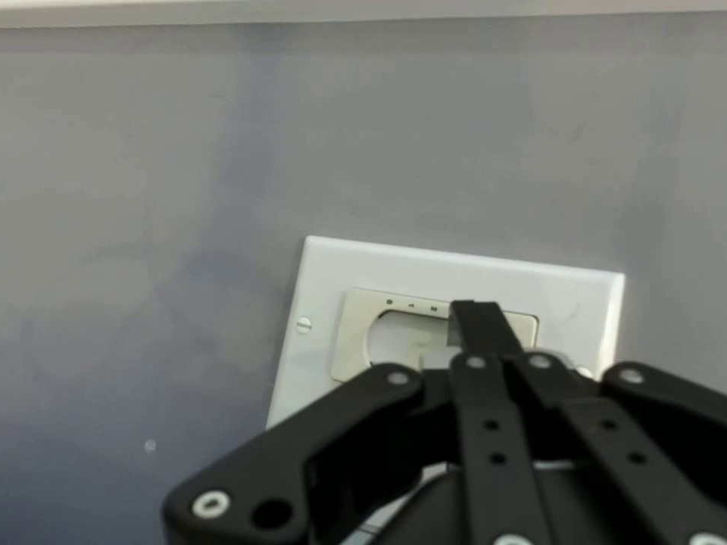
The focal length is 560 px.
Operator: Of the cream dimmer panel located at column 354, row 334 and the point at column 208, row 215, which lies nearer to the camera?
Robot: the cream dimmer panel located at column 354, row 334
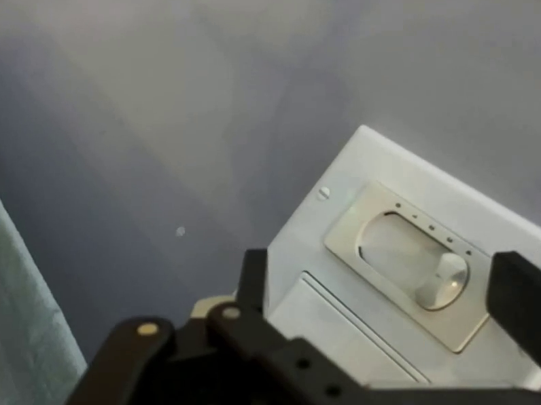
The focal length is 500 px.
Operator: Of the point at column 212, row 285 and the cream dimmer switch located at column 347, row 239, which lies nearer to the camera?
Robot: the cream dimmer switch located at column 347, row 239
